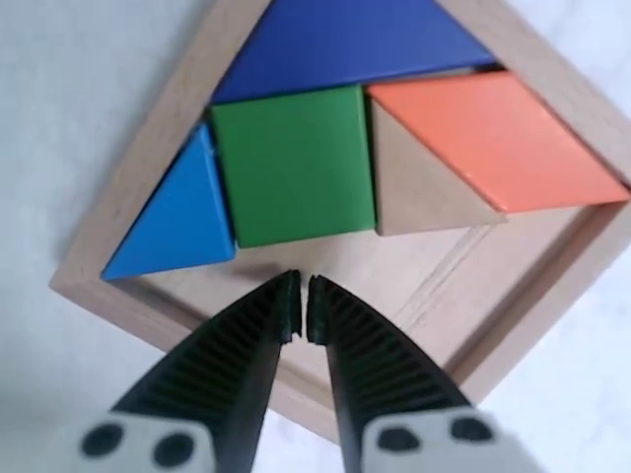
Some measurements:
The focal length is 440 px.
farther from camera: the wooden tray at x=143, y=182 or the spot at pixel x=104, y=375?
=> Farther: the spot at pixel x=104, y=375
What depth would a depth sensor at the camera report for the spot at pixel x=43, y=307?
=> It's 12.6 cm away.
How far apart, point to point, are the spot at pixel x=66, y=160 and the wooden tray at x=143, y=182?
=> Close to 2.2 cm.
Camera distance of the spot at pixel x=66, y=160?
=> 11.4 cm from the camera.
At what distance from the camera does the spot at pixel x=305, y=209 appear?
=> 11.5 cm.
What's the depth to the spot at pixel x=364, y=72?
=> The spot at pixel x=364, y=72 sits about 10.8 cm away.
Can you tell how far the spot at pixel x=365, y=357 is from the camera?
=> Somewhere near 9.6 cm.
